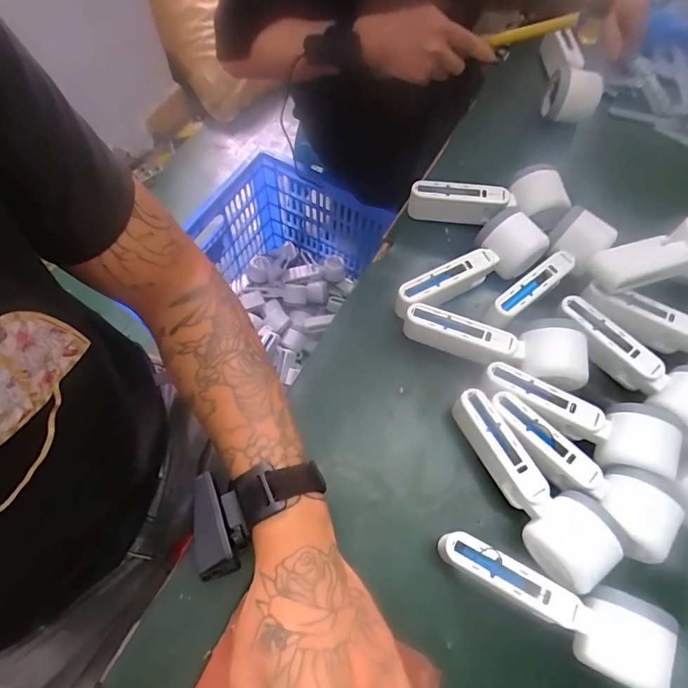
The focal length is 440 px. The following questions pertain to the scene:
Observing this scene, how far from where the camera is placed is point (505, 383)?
1.251 feet

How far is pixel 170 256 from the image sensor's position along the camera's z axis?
1.104ft

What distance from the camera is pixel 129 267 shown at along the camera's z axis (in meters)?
0.32

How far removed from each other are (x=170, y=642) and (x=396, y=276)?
362mm

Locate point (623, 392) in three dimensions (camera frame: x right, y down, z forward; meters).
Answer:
(0.261, 0.046, 0.409)

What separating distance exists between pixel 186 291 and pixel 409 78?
38.9cm

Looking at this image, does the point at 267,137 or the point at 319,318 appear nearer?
the point at 319,318

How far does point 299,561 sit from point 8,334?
0.721ft

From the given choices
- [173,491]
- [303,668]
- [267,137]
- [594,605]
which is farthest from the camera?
[267,137]

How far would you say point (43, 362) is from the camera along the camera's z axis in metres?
0.28

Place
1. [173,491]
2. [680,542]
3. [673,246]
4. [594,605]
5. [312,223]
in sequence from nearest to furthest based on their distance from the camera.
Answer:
[594,605] < [680,542] < [673,246] < [173,491] < [312,223]

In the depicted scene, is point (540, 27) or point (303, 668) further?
point (540, 27)

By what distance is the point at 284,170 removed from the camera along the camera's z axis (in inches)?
35.38

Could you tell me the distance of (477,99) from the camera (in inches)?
21.06

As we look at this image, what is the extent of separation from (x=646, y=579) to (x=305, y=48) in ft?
2.03

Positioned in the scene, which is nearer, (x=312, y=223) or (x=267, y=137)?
(x=312, y=223)

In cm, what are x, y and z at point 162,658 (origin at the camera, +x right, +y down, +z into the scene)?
(-13.4, 23.2, 32.2)

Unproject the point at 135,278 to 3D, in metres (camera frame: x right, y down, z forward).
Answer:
(-0.155, -0.049, 0.323)

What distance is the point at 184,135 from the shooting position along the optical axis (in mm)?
1310

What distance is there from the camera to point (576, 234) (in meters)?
0.43

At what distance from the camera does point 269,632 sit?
10.13 inches

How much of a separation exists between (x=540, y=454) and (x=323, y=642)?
0.713 feet

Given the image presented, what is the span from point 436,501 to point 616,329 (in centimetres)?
22.4
